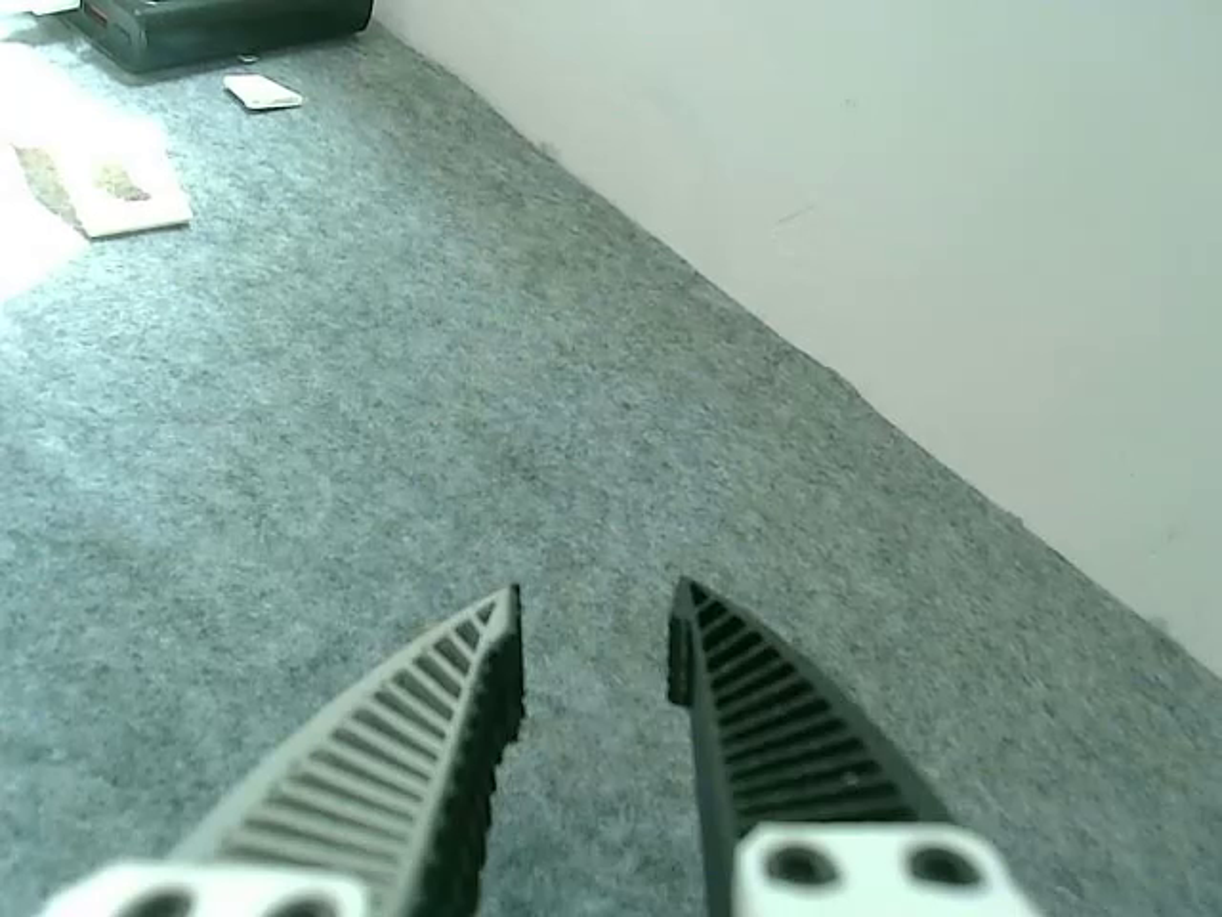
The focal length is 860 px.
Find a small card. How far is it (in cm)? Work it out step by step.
Position in the image: (262, 90)
Opposite edges: (228, 93), (296, 93)
Size in the image = 296 - 228 = 68 px
True size ≈ 3.1 cm
Distance from the camera = focal length · true size / size in the image = 860 · 3.1 / 68 = 39.2 cm
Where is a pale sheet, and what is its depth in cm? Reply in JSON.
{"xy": [107, 188], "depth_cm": 30.7}
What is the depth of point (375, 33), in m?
0.473
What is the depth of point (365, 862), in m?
0.079
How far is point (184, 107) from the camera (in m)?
0.357
